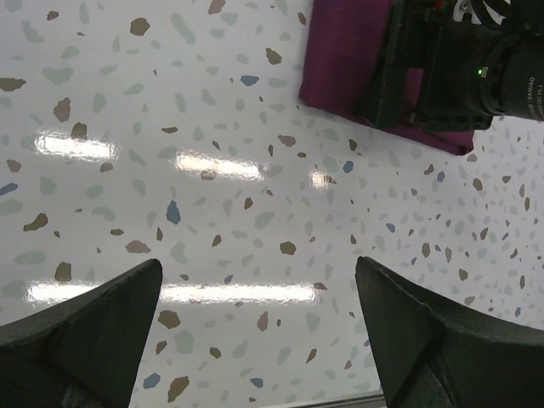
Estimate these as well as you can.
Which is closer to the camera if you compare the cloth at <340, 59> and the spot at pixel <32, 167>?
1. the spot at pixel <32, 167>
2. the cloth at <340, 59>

1

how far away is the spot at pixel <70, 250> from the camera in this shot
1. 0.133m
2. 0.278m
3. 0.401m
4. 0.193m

2

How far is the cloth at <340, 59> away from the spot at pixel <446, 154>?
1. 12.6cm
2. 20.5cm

2

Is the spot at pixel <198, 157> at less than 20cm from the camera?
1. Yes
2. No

2

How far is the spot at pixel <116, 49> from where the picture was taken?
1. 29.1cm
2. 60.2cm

1

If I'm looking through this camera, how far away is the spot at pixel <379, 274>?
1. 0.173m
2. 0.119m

2

